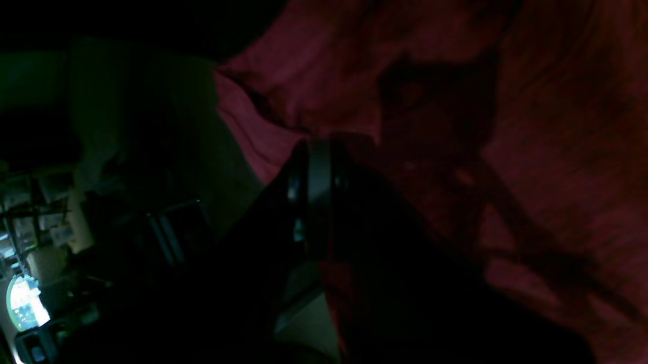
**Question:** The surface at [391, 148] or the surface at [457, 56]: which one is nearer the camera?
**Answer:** The surface at [457, 56]

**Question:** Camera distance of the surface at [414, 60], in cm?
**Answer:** 12.4 cm

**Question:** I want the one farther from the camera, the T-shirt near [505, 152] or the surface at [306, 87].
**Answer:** The surface at [306, 87]

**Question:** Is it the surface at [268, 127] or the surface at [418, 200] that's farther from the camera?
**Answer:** The surface at [268, 127]

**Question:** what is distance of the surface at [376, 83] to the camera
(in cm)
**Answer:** 13.6 cm

